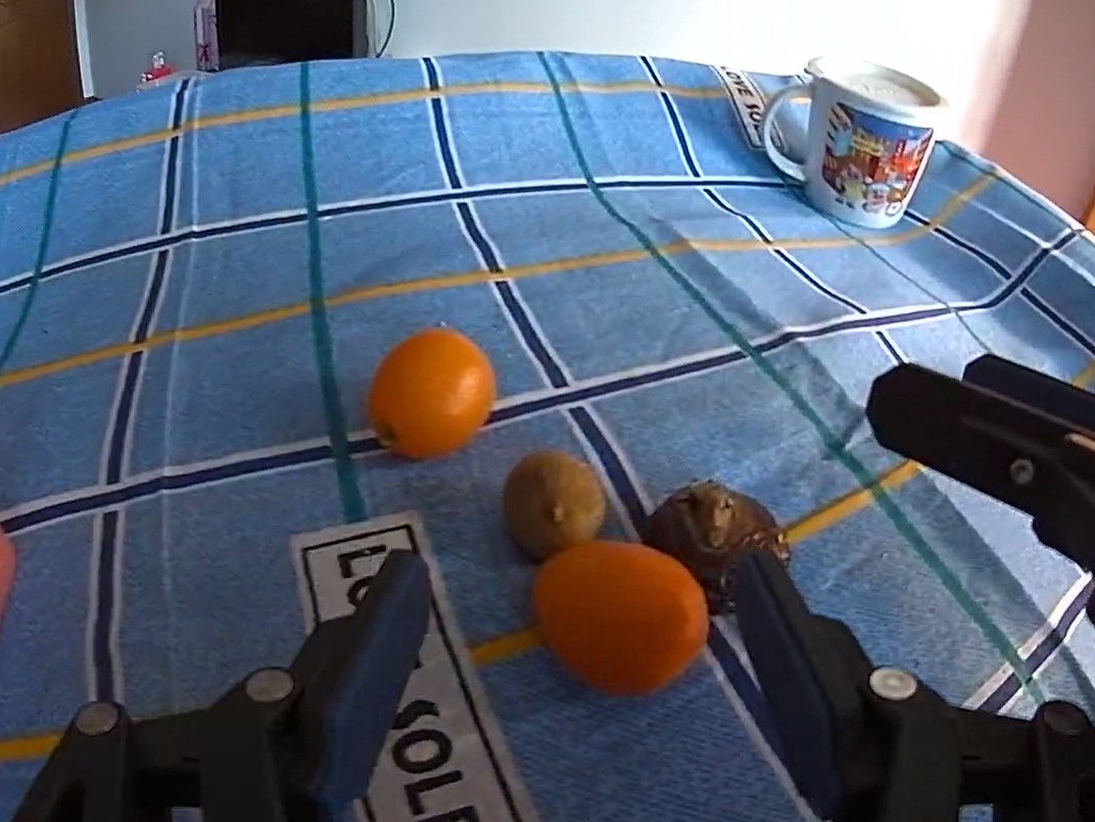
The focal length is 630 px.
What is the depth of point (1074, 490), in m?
0.077
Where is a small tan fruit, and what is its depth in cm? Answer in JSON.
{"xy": [550, 495], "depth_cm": 15.4}
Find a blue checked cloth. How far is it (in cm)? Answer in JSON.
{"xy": [141, 310], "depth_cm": 22.1}
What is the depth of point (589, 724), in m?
0.131
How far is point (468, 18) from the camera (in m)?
1.277
